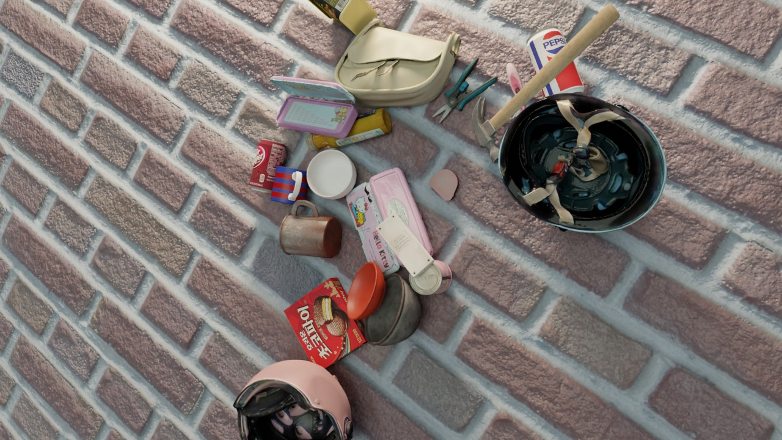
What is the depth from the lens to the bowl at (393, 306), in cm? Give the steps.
Edge pixels: (392, 273), (392, 345)
Physical size across the view ≈ 14.0 cm
Size in the image = 345 − 273 = 72 px
Focal length ≈ 560 px
Distance = focal length × physical size / size in the image = 560 × 14.0 / 72 = 108.9 cm
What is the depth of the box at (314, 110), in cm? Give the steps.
Edge pixels: (271, 78), (347, 134)
Physical size across the view ≈ 19.9 cm
Size in the image = √((347 − 271)² + (134 − 78)²) = 94 px
Distance = focal length × physical size / size in the image = 560 × 19.9 / 94 = 118.6 cm
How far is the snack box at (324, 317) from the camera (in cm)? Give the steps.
Edge pixels: (309, 292), (343, 357)
Physical size across the view ≈ 15.7 cm
Size in the image = √((343 − 309)² + (357 − 292)²) = 73 px
Distance = focal length × physical size / size in the image = 560 × 15.7 / 73 = 120.4 cm
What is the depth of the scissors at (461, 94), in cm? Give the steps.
Edge pixels: (432, 116), (496, 76)
Physical size across the view ≈ 15.0 cm
Size in the image = √((496 − 432)² + (116 − 76)²) = 75 px
Distance = focal length × physical size / size in the image = 560 × 15.0 / 75 = 112.0 cm
